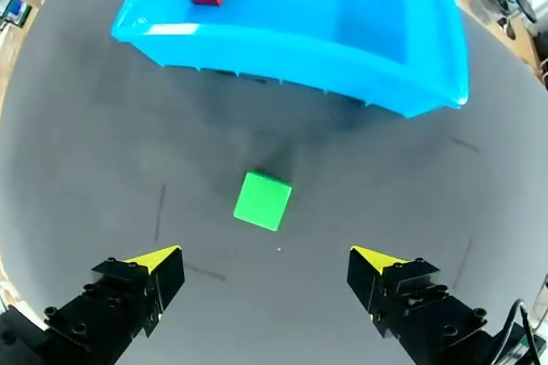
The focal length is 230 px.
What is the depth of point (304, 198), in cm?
16.9
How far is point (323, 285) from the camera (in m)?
0.169
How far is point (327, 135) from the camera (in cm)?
16.7
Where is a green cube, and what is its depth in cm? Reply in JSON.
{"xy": [262, 199], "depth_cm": 14.2}
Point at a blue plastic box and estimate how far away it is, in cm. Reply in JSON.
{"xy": [340, 5], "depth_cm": 16.1}
